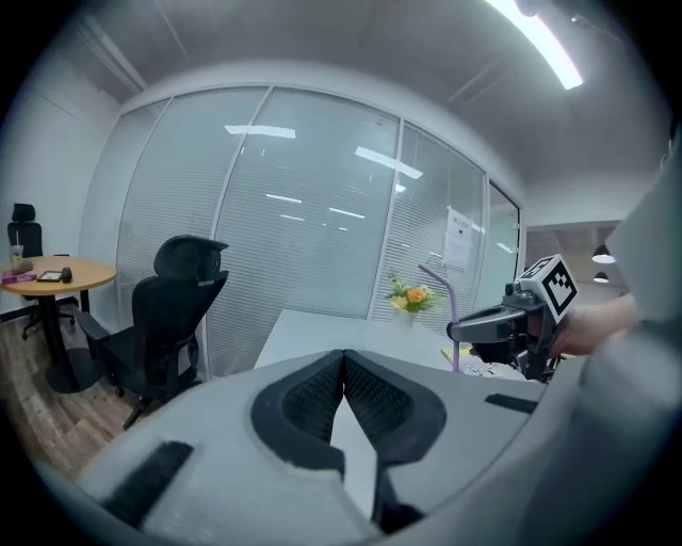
**Question:** depth of the straw at (x=453, y=301)
Use cm. A rough figure will do. Write numbers in words.
**Answer:** twenty centimetres

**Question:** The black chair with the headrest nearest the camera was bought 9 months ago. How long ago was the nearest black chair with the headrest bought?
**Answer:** 9 months ago

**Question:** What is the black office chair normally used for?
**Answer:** sitting on

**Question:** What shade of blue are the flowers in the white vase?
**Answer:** The flowers aren't blue; they are orange and yellow.

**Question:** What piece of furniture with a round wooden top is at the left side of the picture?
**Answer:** table

**Question:** what is distance of pixel (x=263, y=172) to the camera
Use cm. A rough figure will do. Write numbers in words.
**Answer:** eighty-eight centimetres

